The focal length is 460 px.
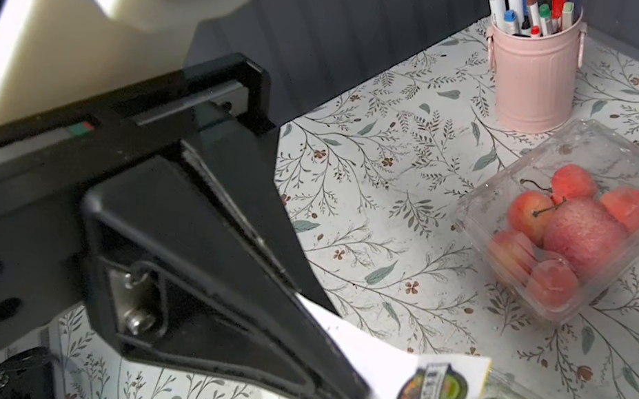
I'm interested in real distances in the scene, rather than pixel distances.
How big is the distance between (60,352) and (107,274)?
0.442 m

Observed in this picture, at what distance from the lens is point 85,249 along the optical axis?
0.436ft

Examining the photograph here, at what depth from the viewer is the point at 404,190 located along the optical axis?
1.666ft

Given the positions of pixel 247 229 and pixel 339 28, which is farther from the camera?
pixel 339 28

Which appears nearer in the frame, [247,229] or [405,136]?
[247,229]

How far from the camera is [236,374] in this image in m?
0.142

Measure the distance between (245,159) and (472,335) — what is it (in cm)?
30.1

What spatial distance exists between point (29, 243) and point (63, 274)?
1.6cm

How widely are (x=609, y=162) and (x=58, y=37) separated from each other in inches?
17.64

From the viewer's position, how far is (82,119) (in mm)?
140

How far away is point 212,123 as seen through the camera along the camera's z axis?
5.64 inches

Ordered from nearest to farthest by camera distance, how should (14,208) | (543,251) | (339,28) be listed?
(14,208) → (543,251) → (339,28)

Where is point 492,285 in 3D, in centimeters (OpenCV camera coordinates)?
(15.7, 7.3, 39.6)

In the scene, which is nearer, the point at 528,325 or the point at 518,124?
the point at 528,325

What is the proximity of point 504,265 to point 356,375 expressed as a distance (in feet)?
0.847

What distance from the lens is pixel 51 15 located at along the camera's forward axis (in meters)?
0.110

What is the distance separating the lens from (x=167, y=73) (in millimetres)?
157

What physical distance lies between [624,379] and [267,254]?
32.2 centimetres

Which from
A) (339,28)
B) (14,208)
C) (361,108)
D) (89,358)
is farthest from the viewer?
(339,28)

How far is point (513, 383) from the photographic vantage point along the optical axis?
0.329 metres

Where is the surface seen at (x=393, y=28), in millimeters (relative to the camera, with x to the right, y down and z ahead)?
(120, -248, 716)

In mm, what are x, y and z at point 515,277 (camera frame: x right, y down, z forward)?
(149, 55, 326)

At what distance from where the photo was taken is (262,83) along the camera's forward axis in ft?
0.558
